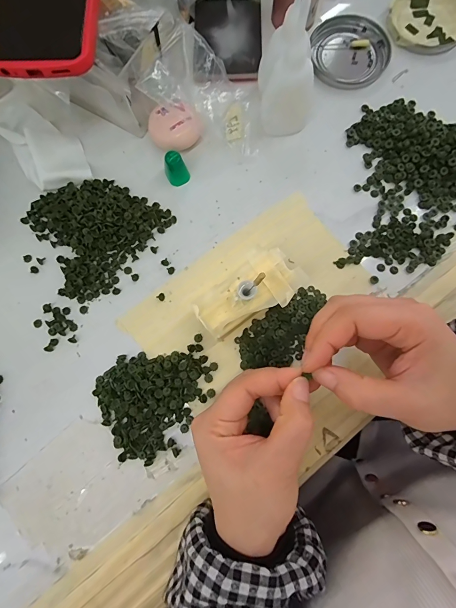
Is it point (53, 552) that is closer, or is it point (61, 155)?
point (53, 552)

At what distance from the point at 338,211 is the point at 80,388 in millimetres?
277

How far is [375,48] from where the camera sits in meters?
0.33

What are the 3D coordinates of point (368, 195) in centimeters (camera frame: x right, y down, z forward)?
(13.0, -10.1, 30.0)

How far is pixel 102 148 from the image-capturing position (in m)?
0.31

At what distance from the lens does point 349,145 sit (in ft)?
1.01

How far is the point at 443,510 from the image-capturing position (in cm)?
22.3

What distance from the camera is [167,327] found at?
0.28 metres

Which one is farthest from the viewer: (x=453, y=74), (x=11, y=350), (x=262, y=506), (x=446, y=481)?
(x=453, y=74)

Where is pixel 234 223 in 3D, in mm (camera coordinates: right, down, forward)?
(6, -74, 298)

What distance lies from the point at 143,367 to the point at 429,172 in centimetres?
30.6

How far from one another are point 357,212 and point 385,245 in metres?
0.04

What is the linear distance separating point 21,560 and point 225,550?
7.00 inches

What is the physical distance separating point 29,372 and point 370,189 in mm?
345

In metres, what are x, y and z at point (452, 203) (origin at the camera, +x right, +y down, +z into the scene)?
(0.204, -0.092, 0.295)

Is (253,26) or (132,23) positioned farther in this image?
(253,26)

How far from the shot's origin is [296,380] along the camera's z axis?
204 mm

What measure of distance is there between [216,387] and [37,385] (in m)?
0.15

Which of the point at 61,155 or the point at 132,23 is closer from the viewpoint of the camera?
the point at 132,23

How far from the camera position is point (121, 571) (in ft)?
0.80

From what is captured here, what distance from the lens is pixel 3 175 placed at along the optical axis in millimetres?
304

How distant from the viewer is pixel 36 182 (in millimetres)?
297

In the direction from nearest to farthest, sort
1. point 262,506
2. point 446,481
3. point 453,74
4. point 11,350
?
point 262,506 < point 446,481 < point 11,350 < point 453,74
